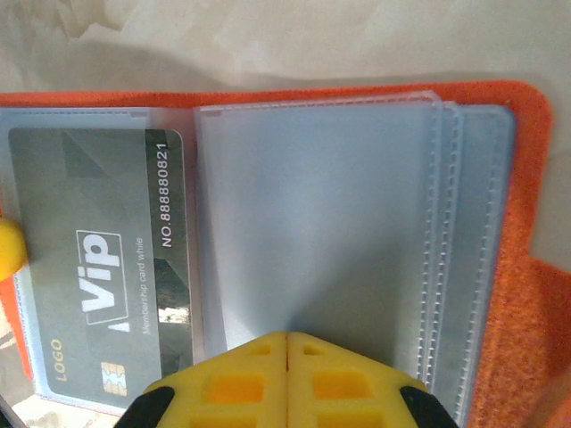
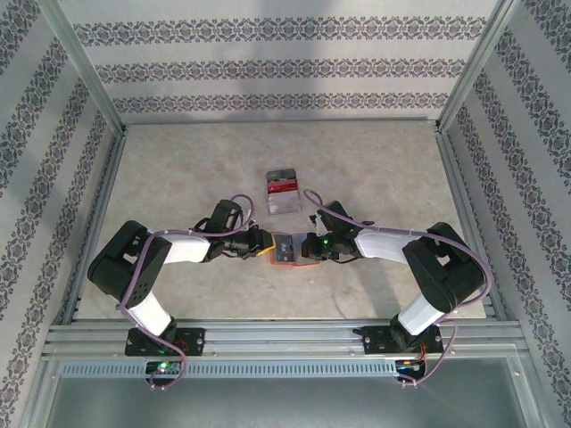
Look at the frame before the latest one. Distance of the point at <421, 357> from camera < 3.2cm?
No.
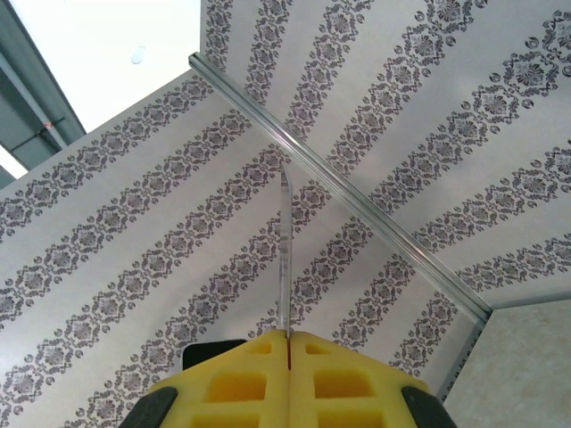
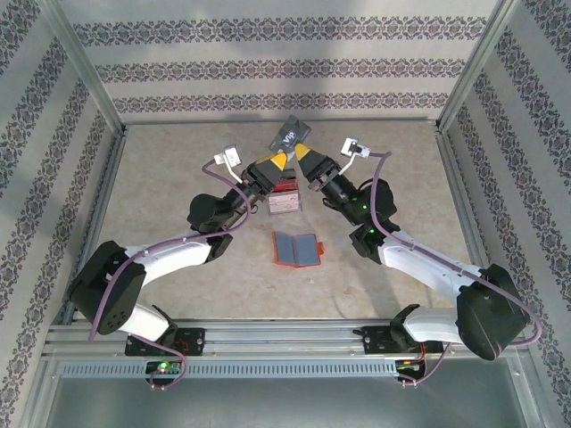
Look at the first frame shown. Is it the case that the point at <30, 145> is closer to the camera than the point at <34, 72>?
Yes.
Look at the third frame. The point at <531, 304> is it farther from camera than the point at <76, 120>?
No.
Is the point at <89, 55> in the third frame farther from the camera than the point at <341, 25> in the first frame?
Yes.
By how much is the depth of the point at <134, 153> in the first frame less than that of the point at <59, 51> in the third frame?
229.8cm.
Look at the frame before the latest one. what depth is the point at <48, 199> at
About 72.3cm.
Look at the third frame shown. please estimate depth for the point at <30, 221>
About 70.2cm.
